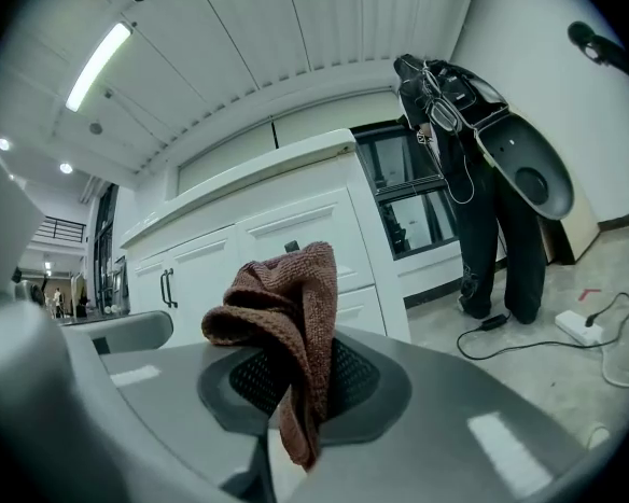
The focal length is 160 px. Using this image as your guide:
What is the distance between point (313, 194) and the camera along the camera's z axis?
0.36 metres

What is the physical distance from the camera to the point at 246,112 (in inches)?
64.33

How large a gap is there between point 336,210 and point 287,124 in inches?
82.29

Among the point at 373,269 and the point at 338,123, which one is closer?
the point at 373,269

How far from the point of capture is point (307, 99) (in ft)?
5.22

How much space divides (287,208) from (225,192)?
19.4 cm

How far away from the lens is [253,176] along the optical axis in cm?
37.0

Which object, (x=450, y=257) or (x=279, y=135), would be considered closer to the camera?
(x=450, y=257)

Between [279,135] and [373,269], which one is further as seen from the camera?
[279,135]

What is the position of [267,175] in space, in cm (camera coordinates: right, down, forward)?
(-11.9, -19.4, 38.0)

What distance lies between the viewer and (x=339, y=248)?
346mm

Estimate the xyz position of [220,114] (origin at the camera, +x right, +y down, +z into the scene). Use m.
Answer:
(-1.293, -1.861, 1.615)

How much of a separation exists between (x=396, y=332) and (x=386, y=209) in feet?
4.94

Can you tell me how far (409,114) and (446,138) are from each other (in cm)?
25.9

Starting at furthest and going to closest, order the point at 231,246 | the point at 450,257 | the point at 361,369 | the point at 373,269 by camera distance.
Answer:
the point at 450,257 > the point at 231,246 > the point at 373,269 > the point at 361,369

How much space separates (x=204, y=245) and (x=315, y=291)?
0.45 metres

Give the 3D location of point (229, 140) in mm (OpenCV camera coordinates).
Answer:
(-1211, -1578, 1880)

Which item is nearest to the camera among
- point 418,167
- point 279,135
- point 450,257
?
point 450,257

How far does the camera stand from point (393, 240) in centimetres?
153.5

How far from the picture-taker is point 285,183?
0.38 m

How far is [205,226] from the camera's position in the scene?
0.41 metres

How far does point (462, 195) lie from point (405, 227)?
3.272ft

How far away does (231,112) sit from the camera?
5.232 feet
